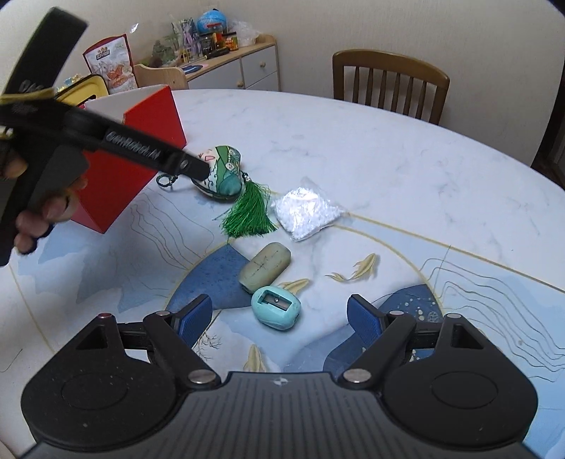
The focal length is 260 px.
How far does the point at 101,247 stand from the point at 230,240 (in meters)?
0.166

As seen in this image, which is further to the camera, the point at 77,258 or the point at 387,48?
the point at 387,48

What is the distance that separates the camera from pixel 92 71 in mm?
517

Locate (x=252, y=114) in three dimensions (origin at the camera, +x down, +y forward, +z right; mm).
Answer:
(-221, 446, -49)

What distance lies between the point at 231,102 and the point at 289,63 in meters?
0.735

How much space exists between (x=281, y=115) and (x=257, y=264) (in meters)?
0.318

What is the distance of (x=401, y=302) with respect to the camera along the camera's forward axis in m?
0.200

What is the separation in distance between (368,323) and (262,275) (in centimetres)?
12.0

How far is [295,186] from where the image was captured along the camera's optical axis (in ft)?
0.995

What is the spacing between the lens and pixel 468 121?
82.3 cm

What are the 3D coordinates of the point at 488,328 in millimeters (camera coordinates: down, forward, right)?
(83, 171, 187)

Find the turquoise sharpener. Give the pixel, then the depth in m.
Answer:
[276,308], 0.190 m

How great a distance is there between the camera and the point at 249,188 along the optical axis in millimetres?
290

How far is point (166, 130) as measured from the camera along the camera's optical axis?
34.3 cm

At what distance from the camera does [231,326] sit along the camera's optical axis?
20.0 cm

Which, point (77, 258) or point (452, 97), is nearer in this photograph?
point (77, 258)

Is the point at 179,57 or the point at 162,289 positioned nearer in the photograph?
the point at 162,289

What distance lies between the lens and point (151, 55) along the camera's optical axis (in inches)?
27.20
